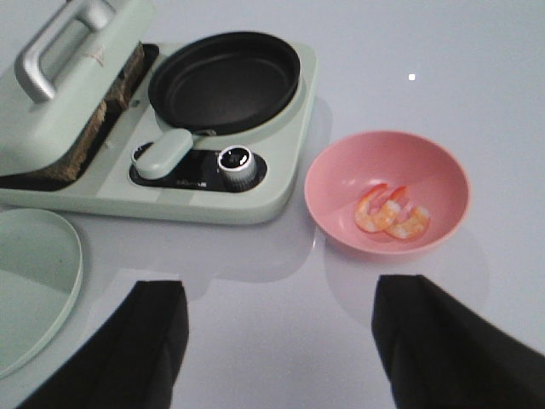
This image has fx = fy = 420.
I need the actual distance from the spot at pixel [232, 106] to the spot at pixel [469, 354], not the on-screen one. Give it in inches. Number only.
15.6
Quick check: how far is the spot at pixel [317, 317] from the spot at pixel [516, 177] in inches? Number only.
9.4
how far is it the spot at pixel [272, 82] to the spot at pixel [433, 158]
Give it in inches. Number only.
7.5
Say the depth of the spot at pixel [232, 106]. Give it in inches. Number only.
17.5
